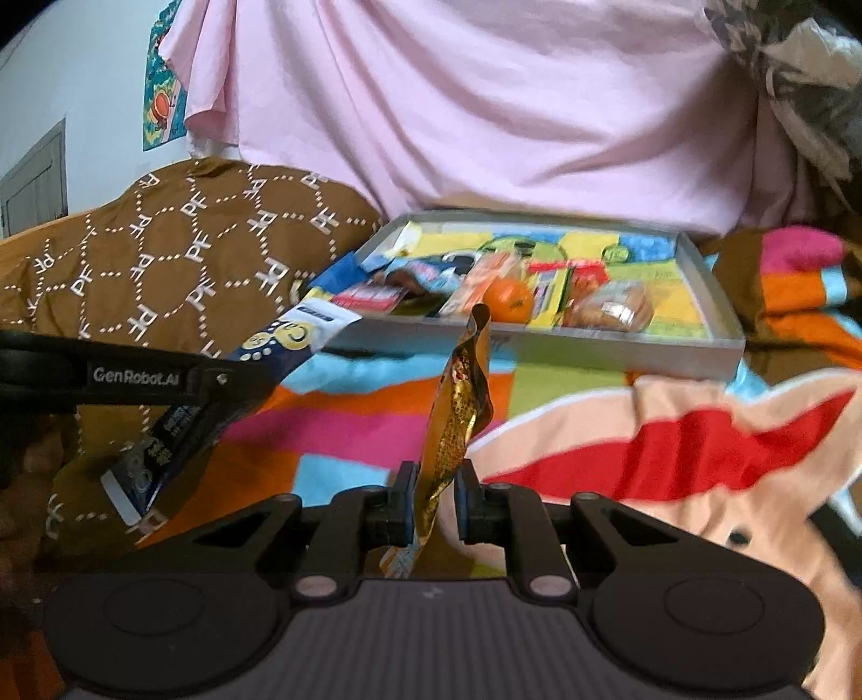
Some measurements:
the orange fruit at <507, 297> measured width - 0.034 m
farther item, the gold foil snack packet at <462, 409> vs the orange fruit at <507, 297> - The orange fruit
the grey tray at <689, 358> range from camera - 0.229 m
